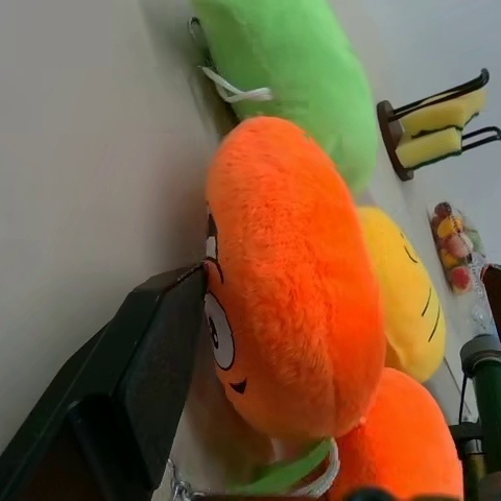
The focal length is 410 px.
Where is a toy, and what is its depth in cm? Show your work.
Position in the image: (286, 49)
Endpoints: (238, 115), (355, 56)
Span in pixels = sqrt((355 - 238)**2 + (115 - 56)**2) = 131 px
Actual span ~ 5.2 cm
Depth = focal length * actual span / span in pixels = 410 * 5.2 / 131 = 16.3 cm
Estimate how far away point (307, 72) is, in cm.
15.3
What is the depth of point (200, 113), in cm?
15.9
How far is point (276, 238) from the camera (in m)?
0.098
